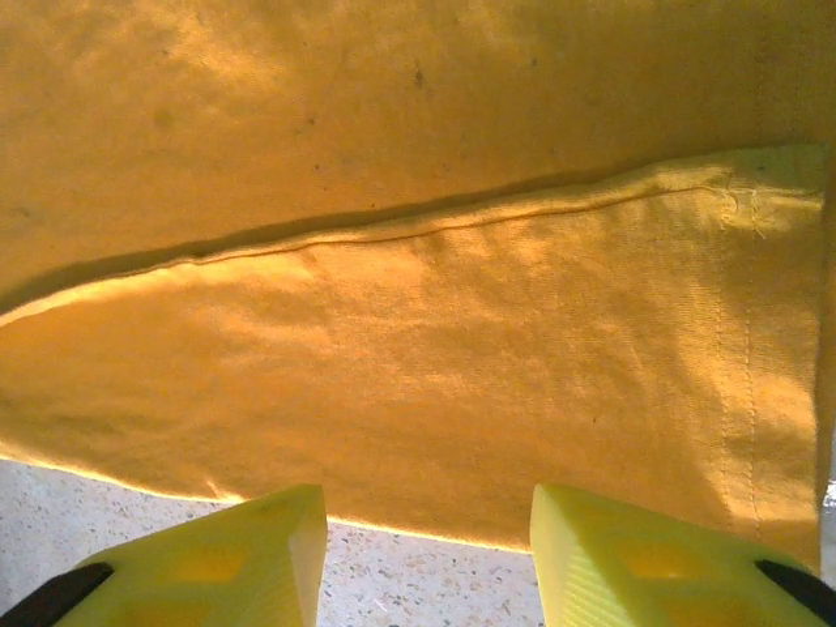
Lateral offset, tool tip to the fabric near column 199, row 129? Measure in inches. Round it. left by 3
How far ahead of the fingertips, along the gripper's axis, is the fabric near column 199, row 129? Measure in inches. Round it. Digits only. 5
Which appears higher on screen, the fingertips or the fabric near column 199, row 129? the fabric near column 199, row 129
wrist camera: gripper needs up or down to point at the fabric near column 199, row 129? up
